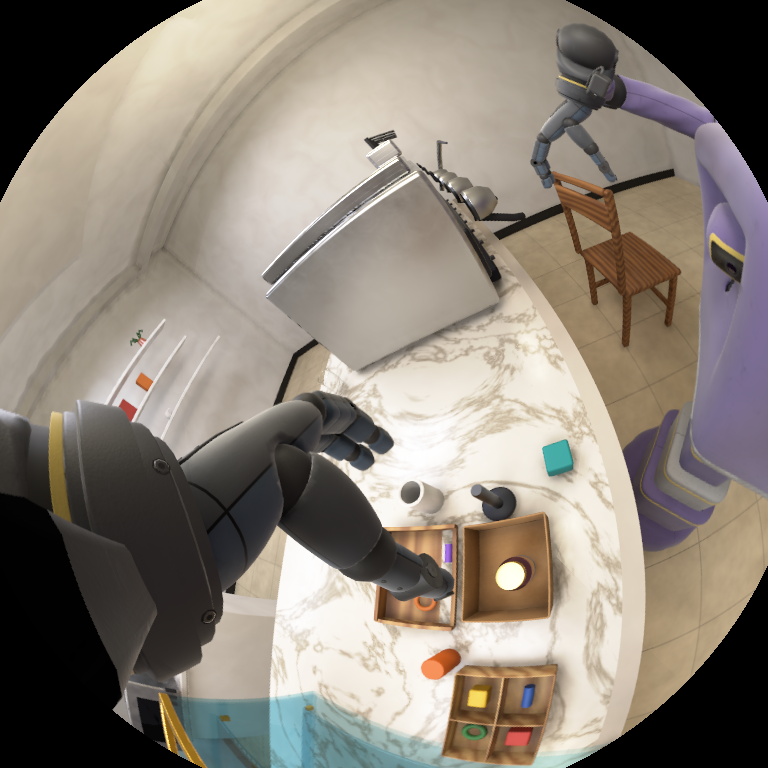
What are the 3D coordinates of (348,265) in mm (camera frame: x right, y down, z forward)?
(-90, -301, 599)

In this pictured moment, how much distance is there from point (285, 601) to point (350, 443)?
75.1 centimetres

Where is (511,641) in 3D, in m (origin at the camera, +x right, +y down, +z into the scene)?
(0.203, 0.410, 0.220)

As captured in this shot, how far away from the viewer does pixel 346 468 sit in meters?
0.694

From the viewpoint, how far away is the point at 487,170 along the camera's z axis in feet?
6.247

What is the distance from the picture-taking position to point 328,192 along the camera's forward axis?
7.436 ft

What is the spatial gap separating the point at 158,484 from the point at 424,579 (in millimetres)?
91

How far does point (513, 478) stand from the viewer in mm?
402

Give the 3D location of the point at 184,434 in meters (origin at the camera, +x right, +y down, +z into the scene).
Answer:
(-2.406, 0.609, 2.393)

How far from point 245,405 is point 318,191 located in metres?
2.946

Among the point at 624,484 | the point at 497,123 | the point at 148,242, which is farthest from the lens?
the point at 148,242

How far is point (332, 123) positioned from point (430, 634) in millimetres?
3443

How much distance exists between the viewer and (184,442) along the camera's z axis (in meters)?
2.360

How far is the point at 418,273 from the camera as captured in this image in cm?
60.5

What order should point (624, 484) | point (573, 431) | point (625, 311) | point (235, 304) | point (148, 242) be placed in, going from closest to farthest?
1. point (624, 484)
2. point (573, 431)
3. point (625, 311)
4. point (148, 242)
5. point (235, 304)

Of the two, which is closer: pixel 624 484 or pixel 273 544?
pixel 624 484

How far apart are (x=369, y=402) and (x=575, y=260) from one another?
2.261m

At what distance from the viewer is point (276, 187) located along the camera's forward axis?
85.53 inches

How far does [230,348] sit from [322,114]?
3318 millimetres

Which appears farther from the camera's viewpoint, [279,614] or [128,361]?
[128,361]

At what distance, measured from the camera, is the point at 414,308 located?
2.267 feet

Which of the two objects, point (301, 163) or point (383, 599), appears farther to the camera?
point (301, 163)

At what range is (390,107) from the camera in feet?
4.793
